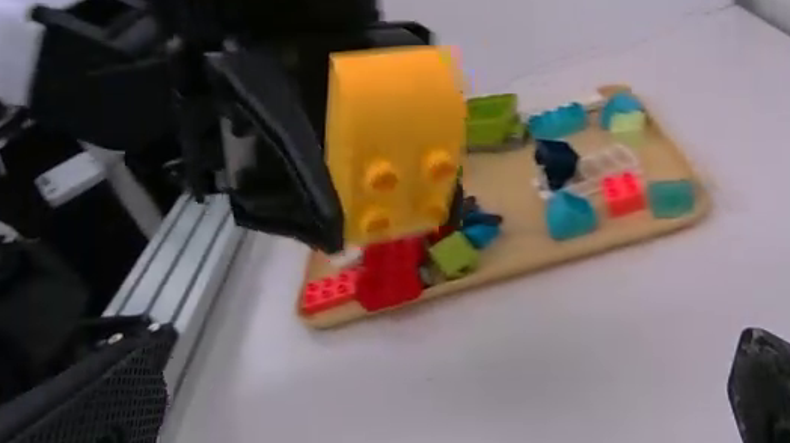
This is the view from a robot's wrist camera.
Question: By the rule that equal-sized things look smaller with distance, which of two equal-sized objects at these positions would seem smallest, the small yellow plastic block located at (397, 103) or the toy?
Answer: the toy

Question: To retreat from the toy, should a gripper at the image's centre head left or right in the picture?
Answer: left

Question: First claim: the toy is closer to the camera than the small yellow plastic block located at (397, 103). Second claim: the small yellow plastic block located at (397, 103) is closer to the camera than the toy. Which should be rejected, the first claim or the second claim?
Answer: the first claim

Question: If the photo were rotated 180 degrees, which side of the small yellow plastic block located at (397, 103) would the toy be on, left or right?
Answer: left

